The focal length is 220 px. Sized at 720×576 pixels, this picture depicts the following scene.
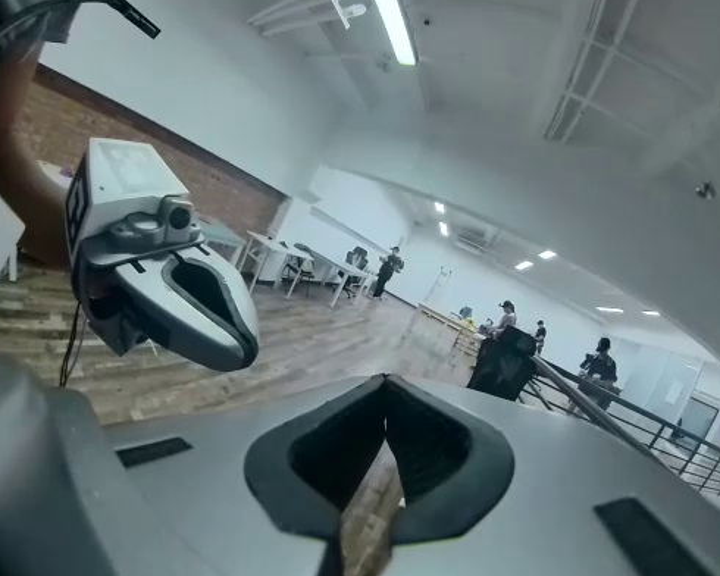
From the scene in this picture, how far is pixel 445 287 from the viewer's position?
587.4 centimetres

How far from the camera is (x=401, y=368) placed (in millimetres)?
3207

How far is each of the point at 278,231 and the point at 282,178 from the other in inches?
31.81

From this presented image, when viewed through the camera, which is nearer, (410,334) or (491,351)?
(491,351)

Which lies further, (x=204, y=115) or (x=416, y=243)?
(x=416, y=243)

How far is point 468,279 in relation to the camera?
5.592 metres

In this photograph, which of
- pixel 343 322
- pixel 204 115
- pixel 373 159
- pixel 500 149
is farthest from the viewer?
pixel 343 322

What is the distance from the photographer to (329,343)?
2963 mm

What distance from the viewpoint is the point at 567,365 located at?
4.687 meters

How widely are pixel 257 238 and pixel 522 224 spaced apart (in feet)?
11.173

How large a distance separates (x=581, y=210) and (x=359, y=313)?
422.2cm

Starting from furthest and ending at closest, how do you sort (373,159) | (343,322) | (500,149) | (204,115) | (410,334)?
1. (410,334)
2. (343,322)
3. (373,159)
4. (500,149)
5. (204,115)

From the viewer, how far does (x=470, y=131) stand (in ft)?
7.422

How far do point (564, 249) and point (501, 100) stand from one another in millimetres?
1977

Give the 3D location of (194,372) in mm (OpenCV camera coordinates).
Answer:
(-1206, 631, 1414)

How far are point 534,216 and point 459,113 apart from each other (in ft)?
5.682

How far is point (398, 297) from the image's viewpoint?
6.508 m

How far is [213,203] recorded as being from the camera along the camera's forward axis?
2475 mm

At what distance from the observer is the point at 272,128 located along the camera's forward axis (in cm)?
239.6

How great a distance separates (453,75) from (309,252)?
11.526 feet

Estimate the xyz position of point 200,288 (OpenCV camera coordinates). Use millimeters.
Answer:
(-122, 3, 154)

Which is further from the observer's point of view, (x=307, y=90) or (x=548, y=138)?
(x=307, y=90)

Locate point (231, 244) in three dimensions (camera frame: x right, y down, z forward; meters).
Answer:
(-1.354, -0.428, 2.160)
